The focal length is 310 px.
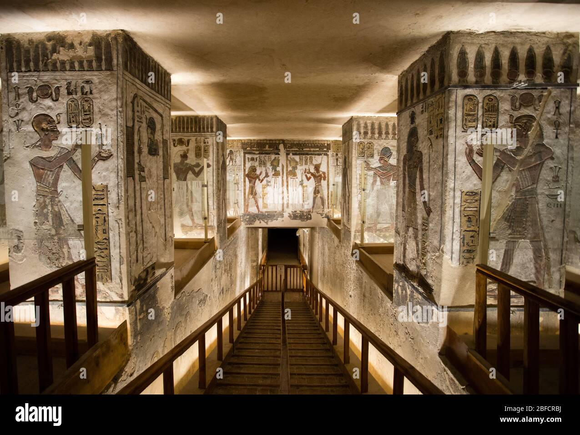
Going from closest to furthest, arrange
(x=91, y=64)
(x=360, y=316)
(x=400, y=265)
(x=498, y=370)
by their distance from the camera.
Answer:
(x=498, y=370), (x=91, y=64), (x=400, y=265), (x=360, y=316)

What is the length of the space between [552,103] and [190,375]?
586 centimetres

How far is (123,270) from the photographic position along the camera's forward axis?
2865 millimetres

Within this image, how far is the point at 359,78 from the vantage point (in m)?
4.08

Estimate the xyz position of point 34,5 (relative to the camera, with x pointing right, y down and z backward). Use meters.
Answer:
(-1.92, -1.60, -2.32)

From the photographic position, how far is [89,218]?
227cm

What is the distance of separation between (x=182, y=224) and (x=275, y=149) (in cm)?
422

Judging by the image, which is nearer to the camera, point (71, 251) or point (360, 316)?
point (71, 251)

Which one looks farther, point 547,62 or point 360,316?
point 360,316

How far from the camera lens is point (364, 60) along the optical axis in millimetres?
3510

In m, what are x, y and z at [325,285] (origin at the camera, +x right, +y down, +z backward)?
(1.19, 2.28, -10.29)

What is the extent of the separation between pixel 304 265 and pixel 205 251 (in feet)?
22.2

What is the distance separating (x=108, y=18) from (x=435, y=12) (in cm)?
265

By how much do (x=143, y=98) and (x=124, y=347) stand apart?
2.48 meters

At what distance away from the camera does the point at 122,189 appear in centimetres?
280

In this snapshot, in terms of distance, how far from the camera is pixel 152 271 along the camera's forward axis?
11.4ft

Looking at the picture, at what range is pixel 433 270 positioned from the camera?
10.1ft

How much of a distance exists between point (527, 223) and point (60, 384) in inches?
155

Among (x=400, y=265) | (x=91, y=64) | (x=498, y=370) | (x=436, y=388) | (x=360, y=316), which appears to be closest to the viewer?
(x=436, y=388)

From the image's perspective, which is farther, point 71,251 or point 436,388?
point 71,251

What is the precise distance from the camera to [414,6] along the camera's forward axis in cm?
238

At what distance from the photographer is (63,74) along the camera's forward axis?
109 inches

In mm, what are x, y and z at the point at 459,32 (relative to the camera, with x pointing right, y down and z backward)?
(1501, -1644, -2752)
